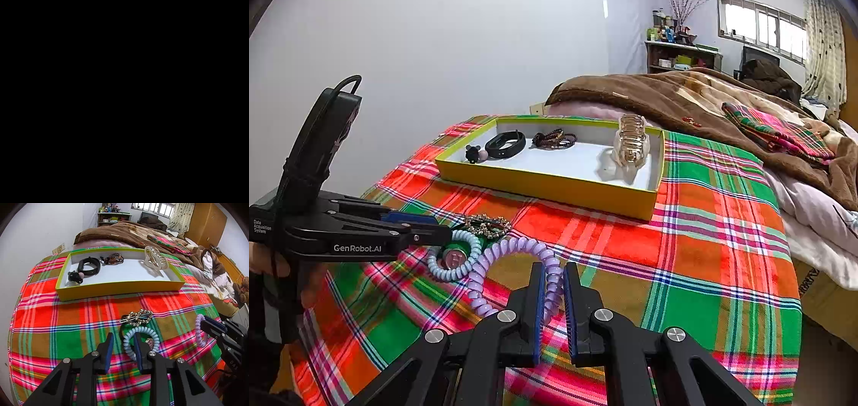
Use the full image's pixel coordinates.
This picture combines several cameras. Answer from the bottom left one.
am i right that the yellow tray at column 118, row 290 is further from camera than the surface at column 129, row 357
Yes.
How far does the bed at column 46, row 325 sit from the yellow tray at column 118, row 290 (millimetres)?
About 143 mm.
Depth of the gold clip at column 137, row 317 from the viewer (millimetres)?
About 151 mm.
For this image, determine the depth of the bed at column 46, row 325. Report lengths in millimetres.
About 124 mm.
What's the range from the camera to the surface at column 87, row 305 (millimetres)?
About 157 mm.
Is the camera more than 400 mm away from the surface at column 122, row 328?
No.
So how far is the surface at column 135, row 391 from the gold clip at column 137, row 317 (millimetres)?
About 112 mm.
What's the depth to the surface at column 135, row 391 (millimetres)?
About 94 mm.
